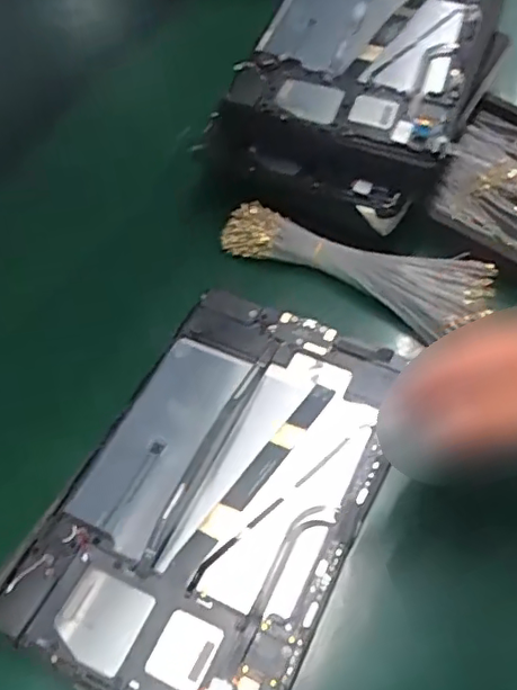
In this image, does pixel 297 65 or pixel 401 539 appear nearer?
pixel 401 539

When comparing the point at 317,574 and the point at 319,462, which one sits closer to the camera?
the point at 317,574

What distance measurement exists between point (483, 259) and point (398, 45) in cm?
17.4

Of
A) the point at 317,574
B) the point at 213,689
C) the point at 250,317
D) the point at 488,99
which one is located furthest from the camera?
the point at 488,99

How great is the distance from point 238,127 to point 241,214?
0.056 meters

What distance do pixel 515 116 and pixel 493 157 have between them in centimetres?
5.4

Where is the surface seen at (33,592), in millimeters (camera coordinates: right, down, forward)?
(-113, 124, 320)

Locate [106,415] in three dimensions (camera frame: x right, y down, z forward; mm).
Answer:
(-142, 67, 612)

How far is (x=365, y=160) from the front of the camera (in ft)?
1.430

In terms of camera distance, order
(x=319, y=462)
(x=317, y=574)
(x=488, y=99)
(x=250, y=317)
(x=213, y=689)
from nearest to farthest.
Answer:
(x=213, y=689) < (x=317, y=574) < (x=319, y=462) < (x=250, y=317) < (x=488, y=99)

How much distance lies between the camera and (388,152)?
0.427 m

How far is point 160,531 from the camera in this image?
33.1 centimetres

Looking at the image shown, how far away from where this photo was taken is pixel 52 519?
34.7 cm

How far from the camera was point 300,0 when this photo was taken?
20.57 inches

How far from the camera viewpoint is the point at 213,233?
53.6 cm

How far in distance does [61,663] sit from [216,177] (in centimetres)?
33.9

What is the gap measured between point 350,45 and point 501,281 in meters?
0.206

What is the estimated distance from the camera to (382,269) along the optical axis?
44.7 cm

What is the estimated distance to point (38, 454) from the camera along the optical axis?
601mm

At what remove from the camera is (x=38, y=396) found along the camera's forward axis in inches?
23.01

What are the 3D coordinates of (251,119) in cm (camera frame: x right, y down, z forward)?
(-0.4, -15.0, 45.3)

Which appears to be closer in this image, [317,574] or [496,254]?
[317,574]

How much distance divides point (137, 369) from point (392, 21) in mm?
351
